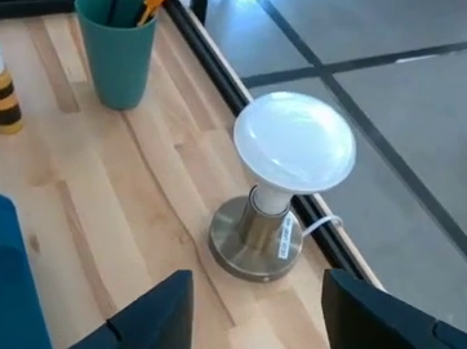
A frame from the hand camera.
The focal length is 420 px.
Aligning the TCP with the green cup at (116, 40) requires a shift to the left.
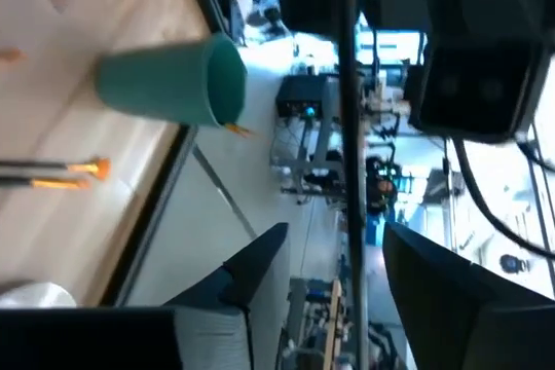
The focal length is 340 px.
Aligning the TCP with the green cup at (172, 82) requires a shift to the left.
